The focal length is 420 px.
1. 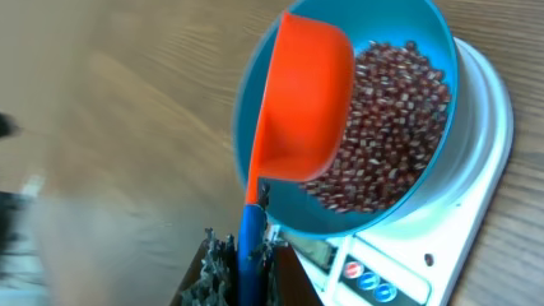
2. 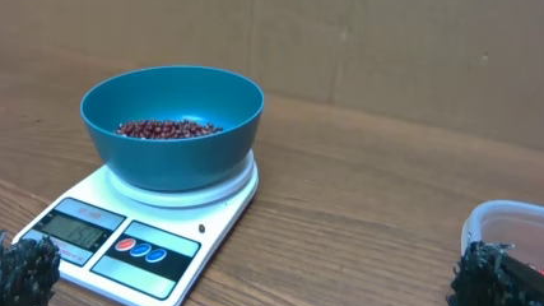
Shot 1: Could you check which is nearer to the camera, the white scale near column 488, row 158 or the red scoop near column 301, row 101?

red scoop

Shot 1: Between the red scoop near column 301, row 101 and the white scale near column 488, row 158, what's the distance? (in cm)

17.9

